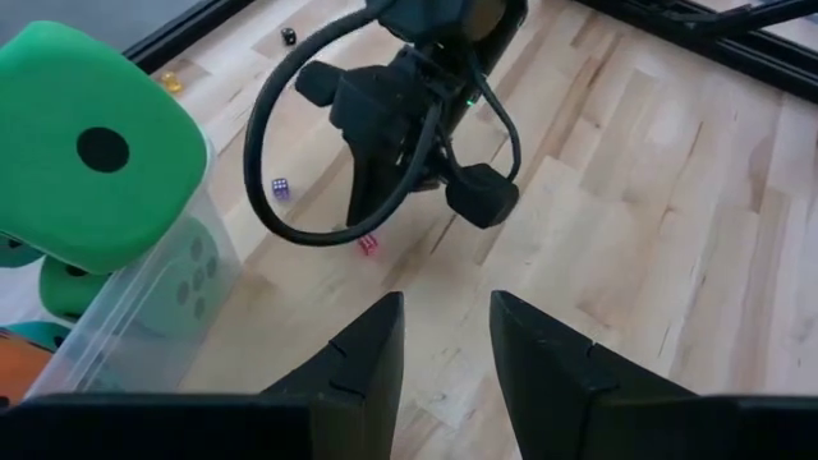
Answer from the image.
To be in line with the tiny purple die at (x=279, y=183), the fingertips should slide 5.2 in left.
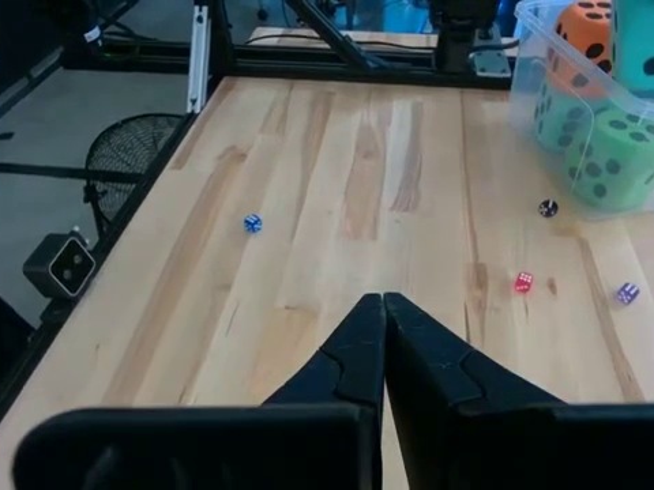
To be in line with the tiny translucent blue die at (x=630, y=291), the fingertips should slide 9.7 in right.
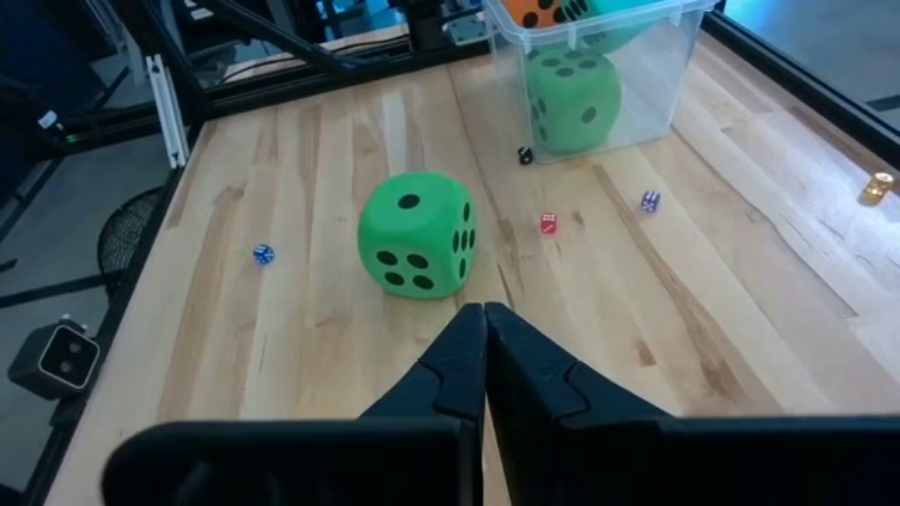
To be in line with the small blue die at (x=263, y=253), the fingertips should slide 7.6 in left.
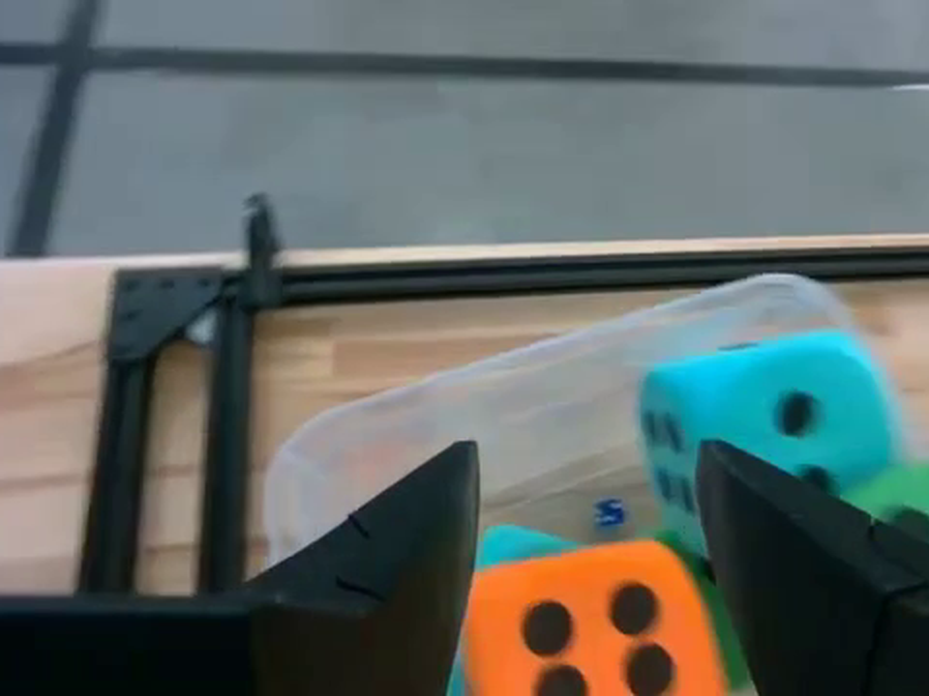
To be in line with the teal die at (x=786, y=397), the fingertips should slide 3.2 in right.
